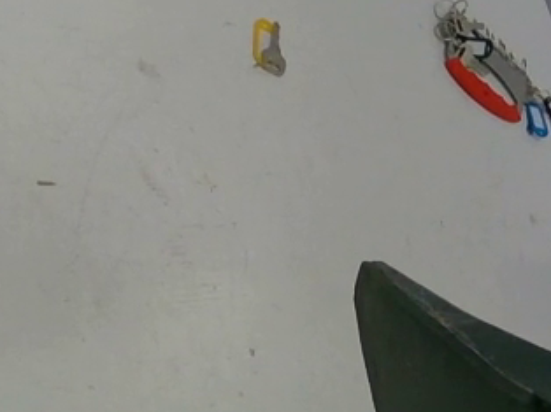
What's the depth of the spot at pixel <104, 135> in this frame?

47.1 cm.

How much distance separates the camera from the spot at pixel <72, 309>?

41.9 cm.

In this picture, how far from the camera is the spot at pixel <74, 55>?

47.7 cm.

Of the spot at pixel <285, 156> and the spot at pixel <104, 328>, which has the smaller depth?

The spot at pixel <104, 328>.

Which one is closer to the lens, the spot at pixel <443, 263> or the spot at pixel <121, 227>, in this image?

The spot at pixel <121, 227>.

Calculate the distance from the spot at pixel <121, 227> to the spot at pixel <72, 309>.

6.7 cm.

